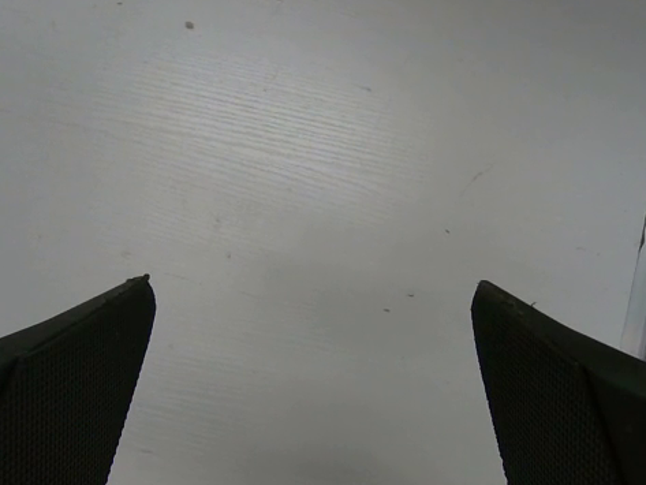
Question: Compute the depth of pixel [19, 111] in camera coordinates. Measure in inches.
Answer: Approx. 15.9 in.

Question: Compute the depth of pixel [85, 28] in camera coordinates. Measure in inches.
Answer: Approx. 16.0 in.

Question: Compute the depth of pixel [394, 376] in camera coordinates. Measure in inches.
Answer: Approx. 16.2 in.

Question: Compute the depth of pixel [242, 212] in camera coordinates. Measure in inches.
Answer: Approx. 16.1 in.

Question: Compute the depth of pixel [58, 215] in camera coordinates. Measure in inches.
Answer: Approx. 15.9 in.

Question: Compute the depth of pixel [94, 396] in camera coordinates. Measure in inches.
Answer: Approx. 4.5 in.

